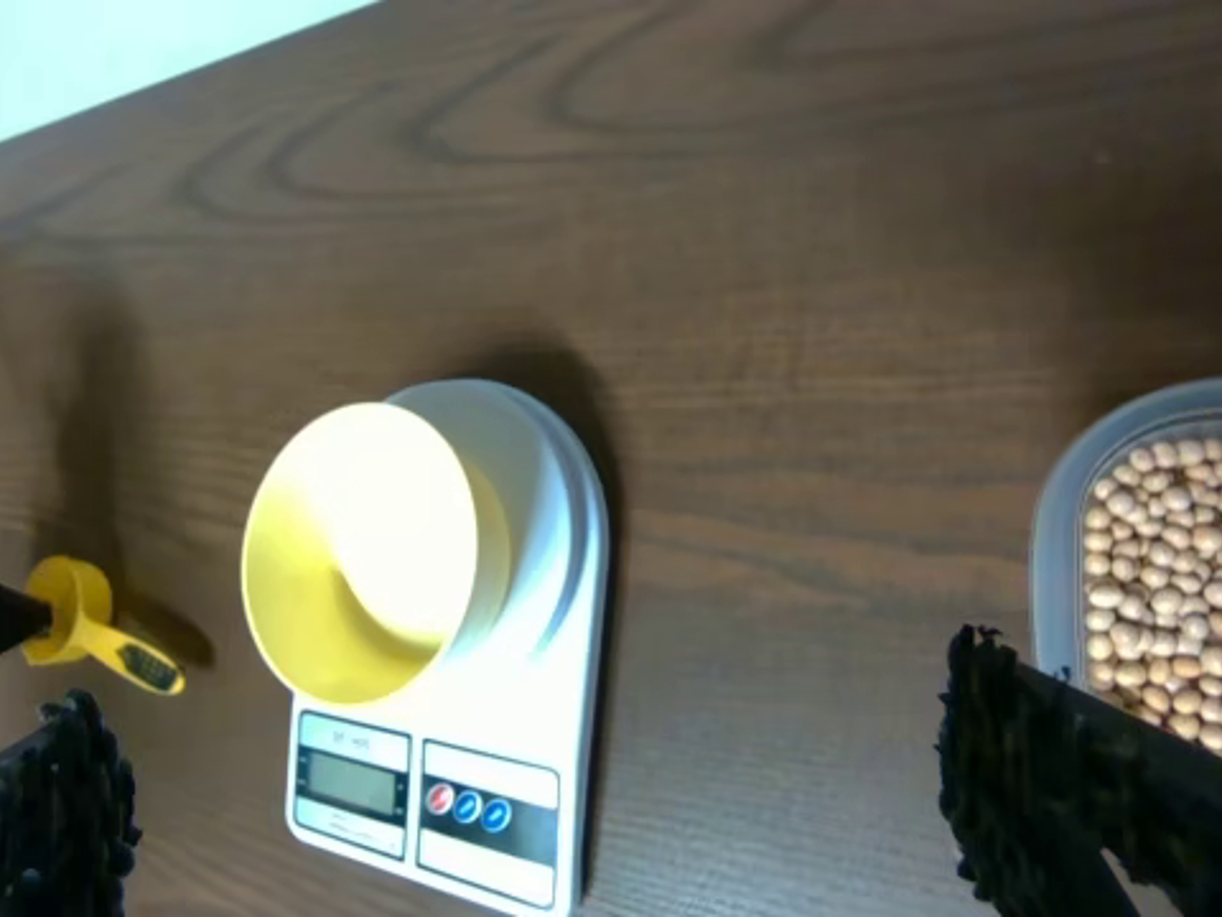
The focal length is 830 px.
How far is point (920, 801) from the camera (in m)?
0.282
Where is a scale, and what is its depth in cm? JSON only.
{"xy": [436, 775], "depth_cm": 35.5}
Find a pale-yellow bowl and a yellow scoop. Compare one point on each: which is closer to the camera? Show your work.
Pale-yellow bowl: at (372, 551), depth ≈ 36.8 cm
Yellow scoop: at (67, 582), depth ≈ 49.7 cm
Compare the depths: 36.8 < 49.7
Closer to the camera: pale-yellow bowl
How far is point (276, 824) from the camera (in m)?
0.418
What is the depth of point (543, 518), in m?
0.335
